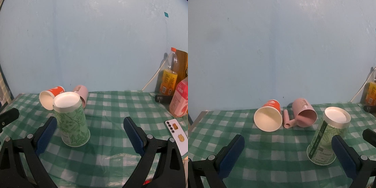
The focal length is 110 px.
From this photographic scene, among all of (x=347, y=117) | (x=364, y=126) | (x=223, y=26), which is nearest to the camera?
(x=347, y=117)

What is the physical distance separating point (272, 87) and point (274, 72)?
6.3 centimetres

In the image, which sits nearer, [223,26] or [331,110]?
[331,110]

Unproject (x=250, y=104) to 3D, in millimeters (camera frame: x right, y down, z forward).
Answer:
(-138, 43, 440)

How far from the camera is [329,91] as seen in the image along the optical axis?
465 millimetres

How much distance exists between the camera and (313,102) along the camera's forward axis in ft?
1.569

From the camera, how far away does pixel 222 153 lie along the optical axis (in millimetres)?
69

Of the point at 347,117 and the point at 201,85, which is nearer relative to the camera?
the point at 347,117

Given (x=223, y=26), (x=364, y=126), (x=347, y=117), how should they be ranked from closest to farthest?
(x=347, y=117) → (x=223, y=26) → (x=364, y=126)

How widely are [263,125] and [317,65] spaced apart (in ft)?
1.034

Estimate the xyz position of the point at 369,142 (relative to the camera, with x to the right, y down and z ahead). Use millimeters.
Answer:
(129, 68, 102)

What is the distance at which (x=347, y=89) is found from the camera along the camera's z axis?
18.63 inches

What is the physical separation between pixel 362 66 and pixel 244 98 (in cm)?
61.0

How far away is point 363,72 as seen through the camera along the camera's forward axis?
1.442 ft

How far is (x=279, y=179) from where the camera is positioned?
0.574ft

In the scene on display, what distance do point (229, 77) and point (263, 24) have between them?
0.792 ft

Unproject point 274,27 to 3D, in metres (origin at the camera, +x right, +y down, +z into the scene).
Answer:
(-0.029, -0.248, 0.328)

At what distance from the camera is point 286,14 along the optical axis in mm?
310

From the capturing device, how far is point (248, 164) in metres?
0.206

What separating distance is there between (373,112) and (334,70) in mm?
332

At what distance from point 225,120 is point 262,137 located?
0.184m

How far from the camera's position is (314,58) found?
1.286 ft
